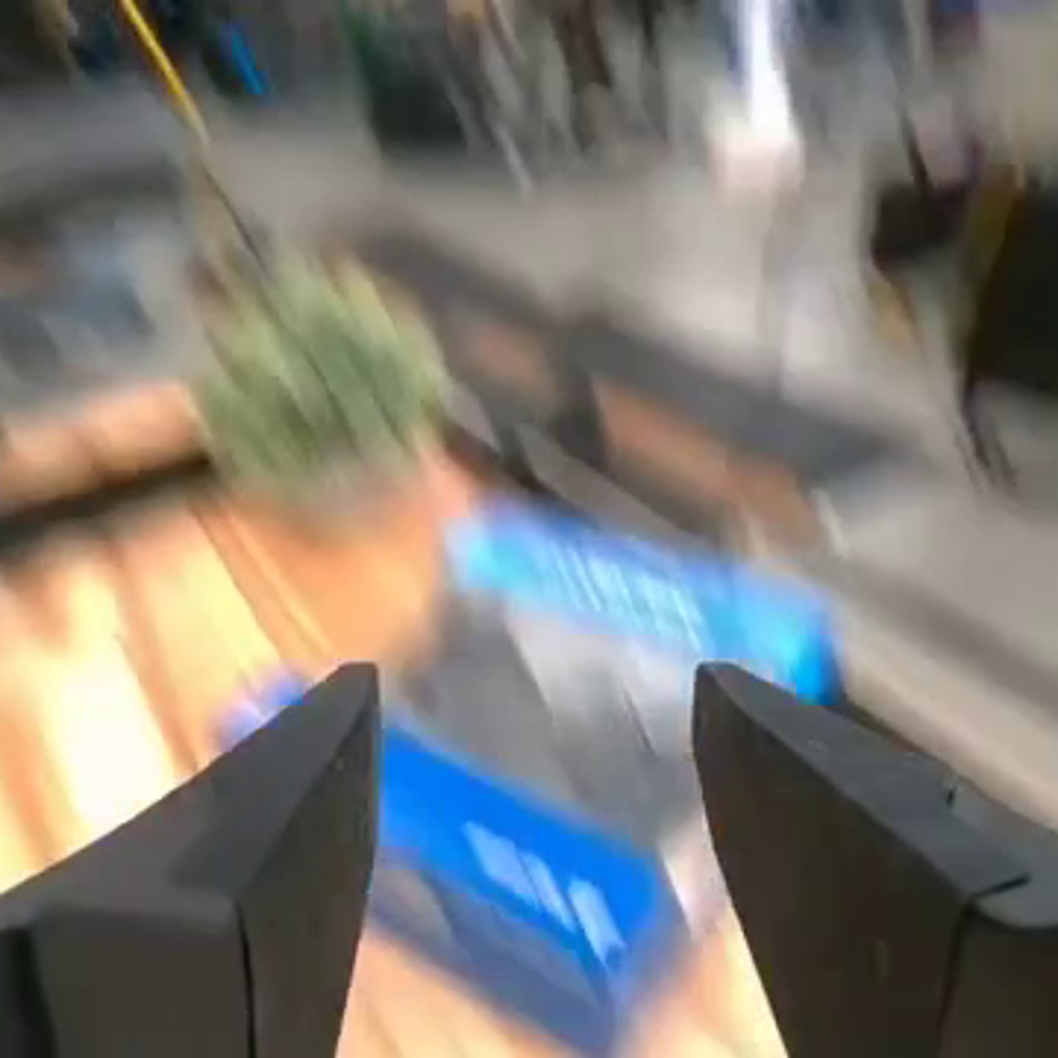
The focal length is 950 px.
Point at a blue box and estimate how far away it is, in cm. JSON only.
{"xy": [548, 886], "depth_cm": 29.1}
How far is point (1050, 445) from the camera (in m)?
2.226
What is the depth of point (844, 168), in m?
3.974
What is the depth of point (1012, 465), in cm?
216.2
